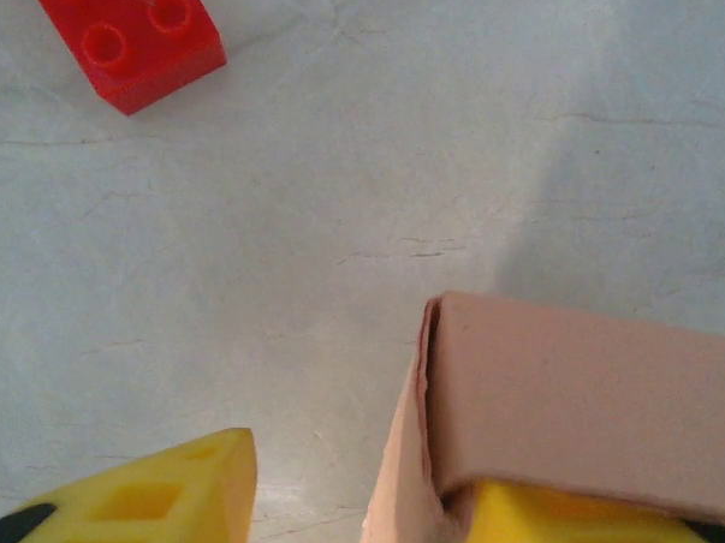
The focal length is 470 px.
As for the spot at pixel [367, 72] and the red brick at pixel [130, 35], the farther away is the spot at pixel [367, 72].
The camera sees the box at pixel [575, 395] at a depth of 76 mm.
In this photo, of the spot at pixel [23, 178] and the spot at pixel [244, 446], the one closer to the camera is the spot at pixel [244, 446].
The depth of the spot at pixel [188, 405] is 137 mm.
